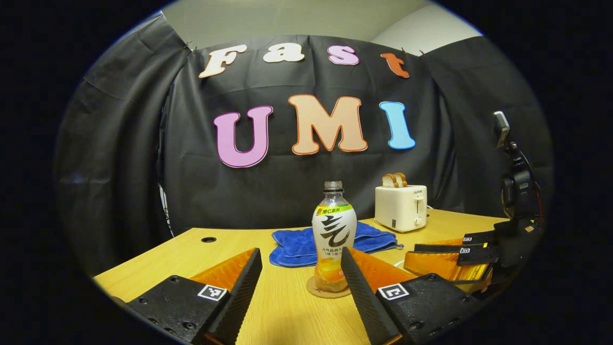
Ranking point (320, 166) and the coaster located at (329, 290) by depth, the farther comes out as point (320, 166).
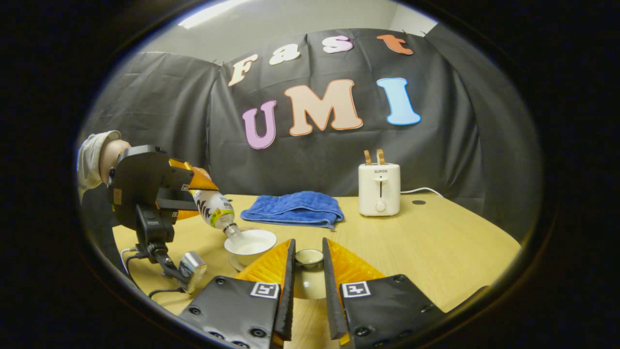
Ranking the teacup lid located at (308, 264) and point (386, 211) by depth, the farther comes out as point (386, 211).
